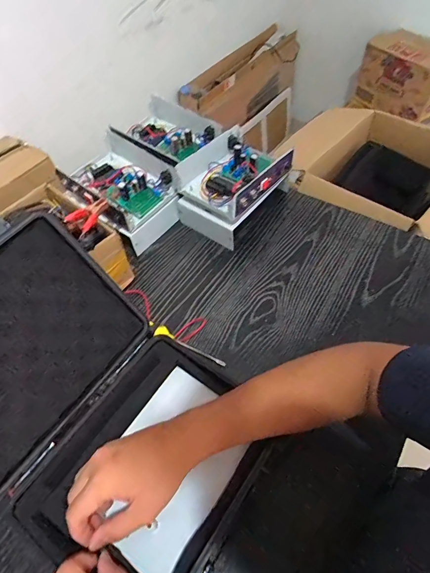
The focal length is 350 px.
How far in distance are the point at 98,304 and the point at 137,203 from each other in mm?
310

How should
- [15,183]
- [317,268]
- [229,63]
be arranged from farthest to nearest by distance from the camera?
[229,63], [15,183], [317,268]

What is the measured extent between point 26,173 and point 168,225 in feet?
1.642

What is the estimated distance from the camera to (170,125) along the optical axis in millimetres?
862

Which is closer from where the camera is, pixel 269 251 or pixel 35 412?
pixel 35 412

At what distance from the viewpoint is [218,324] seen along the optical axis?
2.088 ft

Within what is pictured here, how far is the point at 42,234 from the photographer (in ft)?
1.448

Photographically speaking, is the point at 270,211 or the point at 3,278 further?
the point at 270,211

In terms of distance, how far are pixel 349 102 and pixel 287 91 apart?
352 mm

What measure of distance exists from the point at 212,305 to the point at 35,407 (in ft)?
1.083

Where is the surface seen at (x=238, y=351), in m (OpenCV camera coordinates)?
(0.041, 0.111, 0.606)

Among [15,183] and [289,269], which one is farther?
[15,183]

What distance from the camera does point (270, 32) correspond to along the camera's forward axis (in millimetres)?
1750

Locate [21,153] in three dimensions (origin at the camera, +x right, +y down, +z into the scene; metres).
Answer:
(-0.524, -0.361, 0.962)

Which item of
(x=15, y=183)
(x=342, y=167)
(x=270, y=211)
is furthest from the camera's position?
(x=342, y=167)

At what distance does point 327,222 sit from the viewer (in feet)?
2.489

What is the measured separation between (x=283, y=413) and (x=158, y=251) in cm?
46.4

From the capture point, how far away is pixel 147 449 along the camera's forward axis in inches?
14.23

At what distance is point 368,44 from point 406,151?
0.911 metres

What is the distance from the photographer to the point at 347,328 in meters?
0.621

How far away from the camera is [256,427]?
0.396 metres

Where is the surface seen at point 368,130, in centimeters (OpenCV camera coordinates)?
(43.7, -44.4, 100.7)

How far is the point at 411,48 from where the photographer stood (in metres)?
1.418
